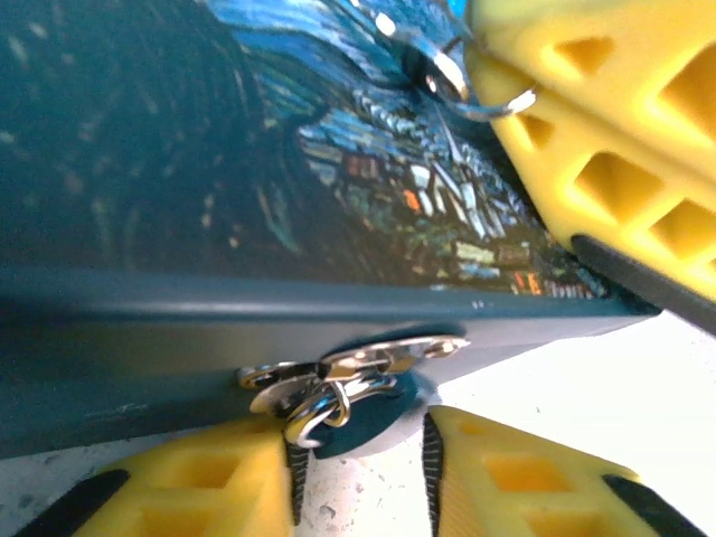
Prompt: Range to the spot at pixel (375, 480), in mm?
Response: Around 118 millimetres.

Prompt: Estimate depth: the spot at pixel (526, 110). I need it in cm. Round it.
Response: I'd estimate 6 centimetres.

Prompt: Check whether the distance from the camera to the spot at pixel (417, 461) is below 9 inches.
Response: yep

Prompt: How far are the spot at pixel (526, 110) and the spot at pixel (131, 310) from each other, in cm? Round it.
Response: They're about 6 centimetres apart.

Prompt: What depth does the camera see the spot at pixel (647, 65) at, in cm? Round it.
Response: Roughly 5 centimetres from the viewpoint.

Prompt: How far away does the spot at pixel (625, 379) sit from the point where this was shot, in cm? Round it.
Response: 25 centimetres.

